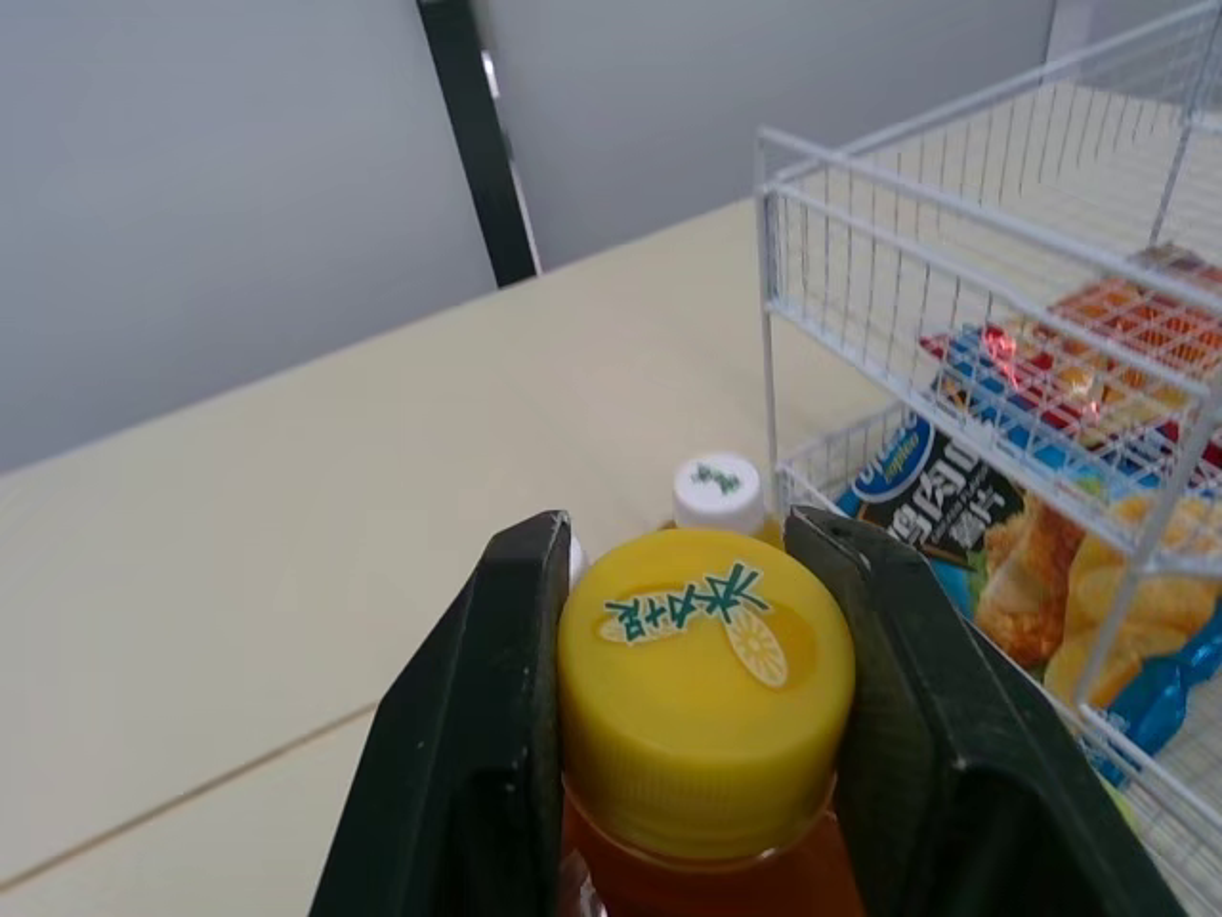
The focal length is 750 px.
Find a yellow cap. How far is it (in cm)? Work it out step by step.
Location: (703, 667)
Opposite edges: (707, 532), (707, 864)
Apparent size = 864 − 532 = 332 px
Physical size ≈ 3.4 cm
Depth = focal length × physical size ÷ apparent size = 750 × 3.4 ÷ 332 = 7.7 cm
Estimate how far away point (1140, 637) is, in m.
0.27
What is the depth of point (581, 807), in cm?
7.7
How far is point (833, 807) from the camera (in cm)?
7.8
